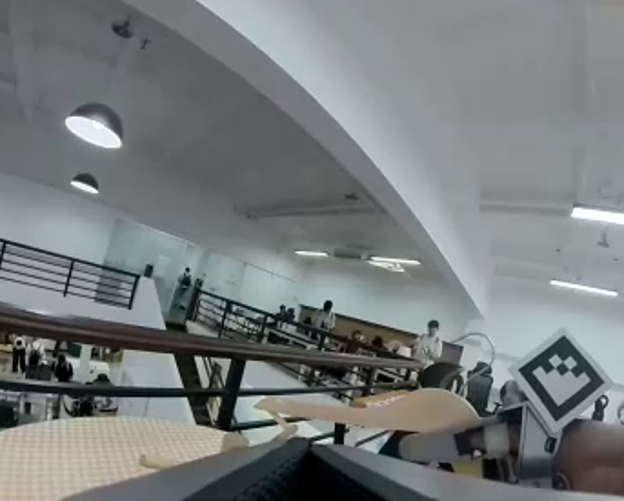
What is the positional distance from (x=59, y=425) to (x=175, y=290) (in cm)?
694.6

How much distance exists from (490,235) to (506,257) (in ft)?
3.454

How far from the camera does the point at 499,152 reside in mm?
3106

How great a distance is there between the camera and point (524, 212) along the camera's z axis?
12.087 ft

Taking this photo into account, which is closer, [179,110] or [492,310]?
[179,110]

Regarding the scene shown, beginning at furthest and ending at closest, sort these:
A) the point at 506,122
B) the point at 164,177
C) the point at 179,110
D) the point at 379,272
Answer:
the point at 379,272 → the point at 164,177 → the point at 179,110 → the point at 506,122

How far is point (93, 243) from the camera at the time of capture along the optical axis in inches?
202.39

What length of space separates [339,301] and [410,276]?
191.9 cm

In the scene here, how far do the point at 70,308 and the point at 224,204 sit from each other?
435.2cm

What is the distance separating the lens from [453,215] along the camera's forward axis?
313.4cm

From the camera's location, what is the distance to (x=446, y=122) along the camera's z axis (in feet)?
9.683

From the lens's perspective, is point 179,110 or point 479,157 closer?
point 479,157

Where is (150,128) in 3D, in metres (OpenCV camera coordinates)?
(-2.845, -2.299, 4.474)

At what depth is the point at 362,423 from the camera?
0.261 m

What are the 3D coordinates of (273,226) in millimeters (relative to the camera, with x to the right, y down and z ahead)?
(-1023, -652, 7440)

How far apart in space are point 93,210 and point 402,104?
20.341ft

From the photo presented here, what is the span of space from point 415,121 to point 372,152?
93.6cm

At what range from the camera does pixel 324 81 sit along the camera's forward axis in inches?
53.46

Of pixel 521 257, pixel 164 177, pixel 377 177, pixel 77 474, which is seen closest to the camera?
pixel 77 474

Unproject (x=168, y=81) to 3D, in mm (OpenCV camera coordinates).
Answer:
(-1908, -2399, 3352)

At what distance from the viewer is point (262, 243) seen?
7.348 meters

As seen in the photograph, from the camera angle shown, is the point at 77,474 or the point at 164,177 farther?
the point at 164,177

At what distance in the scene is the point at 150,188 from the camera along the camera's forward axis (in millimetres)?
5690
